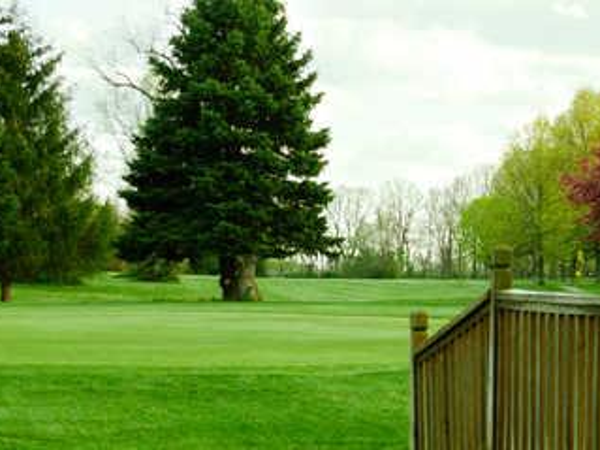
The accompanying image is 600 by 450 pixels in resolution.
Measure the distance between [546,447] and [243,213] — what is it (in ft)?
123

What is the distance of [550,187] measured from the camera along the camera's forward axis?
56.2 m

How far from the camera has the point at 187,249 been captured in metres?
44.3

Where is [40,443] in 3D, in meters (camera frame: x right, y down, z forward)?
(-2.09, 1.76, 10.10)

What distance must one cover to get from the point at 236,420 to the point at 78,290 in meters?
44.9

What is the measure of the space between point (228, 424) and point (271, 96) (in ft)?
110

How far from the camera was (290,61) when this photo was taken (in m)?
46.3

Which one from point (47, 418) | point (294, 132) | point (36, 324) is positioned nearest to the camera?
point (47, 418)

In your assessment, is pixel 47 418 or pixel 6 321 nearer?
pixel 47 418

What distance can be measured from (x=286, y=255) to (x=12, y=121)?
1299 cm

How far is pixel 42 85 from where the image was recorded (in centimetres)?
5018

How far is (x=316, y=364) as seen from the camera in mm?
13897

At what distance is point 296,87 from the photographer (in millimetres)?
45819

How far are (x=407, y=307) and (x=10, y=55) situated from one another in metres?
20.8

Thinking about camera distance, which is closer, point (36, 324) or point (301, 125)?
point (36, 324)

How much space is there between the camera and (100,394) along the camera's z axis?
1209cm

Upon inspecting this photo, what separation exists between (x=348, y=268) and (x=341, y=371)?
65.3 meters

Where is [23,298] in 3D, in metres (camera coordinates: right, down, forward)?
(-11.32, 3.00, 51.29)

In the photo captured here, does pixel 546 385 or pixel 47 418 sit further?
pixel 47 418

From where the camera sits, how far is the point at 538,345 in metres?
6.30

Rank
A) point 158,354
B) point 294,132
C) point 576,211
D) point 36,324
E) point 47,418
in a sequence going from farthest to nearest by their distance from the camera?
point 576,211
point 294,132
point 36,324
point 158,354
point 47,418

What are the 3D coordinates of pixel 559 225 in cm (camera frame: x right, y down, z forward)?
(1188, 0, 5696)

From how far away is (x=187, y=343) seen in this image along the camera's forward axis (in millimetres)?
17368
